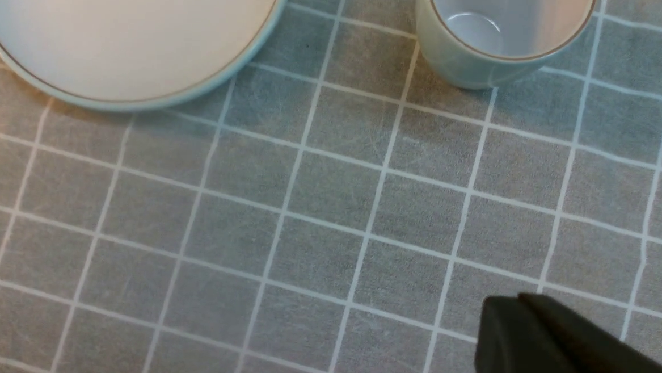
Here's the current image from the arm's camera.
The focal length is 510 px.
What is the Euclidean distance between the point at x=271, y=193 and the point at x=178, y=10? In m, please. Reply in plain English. The direct distance between the point at x=271, y=193 and the point at x=178, y=10 works out to 0.117 m.
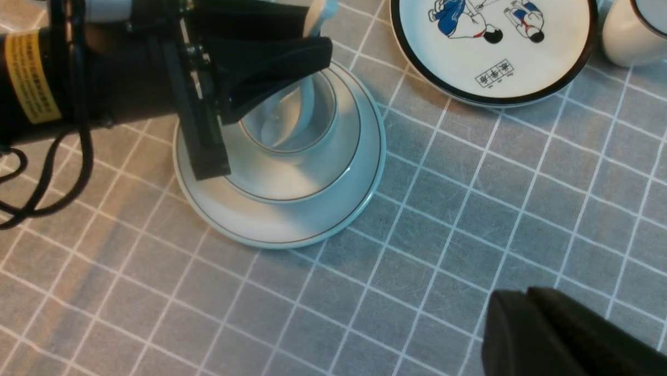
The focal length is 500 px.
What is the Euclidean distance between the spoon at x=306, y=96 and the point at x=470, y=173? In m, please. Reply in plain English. The direct distance between the spoon at x=306, y=96 and the point at x=470, y=173 works out to 0.178 m.
